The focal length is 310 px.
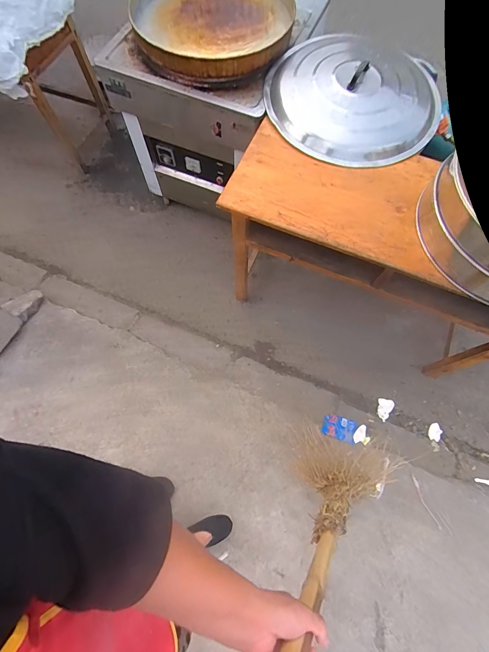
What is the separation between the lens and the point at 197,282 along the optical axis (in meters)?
1.588

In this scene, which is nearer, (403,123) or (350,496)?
(350,496)

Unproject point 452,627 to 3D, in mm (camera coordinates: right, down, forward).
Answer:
(638, 926, 957)

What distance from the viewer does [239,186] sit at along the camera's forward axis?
2.976ft

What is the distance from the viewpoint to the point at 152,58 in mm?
1018

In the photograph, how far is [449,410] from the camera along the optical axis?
1.330 m

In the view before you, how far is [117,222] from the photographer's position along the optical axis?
5.943ft

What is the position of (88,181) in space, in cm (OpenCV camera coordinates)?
(-90.1, -83.5, 180.3)

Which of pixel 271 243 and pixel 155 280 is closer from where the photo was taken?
pixel 271 243

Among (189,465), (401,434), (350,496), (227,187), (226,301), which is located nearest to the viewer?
(350,496)

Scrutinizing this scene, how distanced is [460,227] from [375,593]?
1.118 metres

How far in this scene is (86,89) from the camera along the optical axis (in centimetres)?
203.3

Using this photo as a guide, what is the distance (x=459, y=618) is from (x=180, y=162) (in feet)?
6.365

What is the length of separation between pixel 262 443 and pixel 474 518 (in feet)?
2.646

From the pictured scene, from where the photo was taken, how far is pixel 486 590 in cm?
100.8

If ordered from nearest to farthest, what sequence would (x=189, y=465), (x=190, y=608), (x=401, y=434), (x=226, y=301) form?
(x=190, y=608), (x=189, y=465), (x=401, y=434), (x=226, y=301)

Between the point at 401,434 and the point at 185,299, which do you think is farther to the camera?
the point at 185,299

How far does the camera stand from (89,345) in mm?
1374

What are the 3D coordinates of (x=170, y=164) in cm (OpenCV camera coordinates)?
(-33.6, -73.1, 141.3)

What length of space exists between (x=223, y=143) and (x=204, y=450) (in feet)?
3.748

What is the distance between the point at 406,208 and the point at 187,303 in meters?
1.016

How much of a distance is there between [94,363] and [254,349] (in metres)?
0.698

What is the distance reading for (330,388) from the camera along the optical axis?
4.480 feet
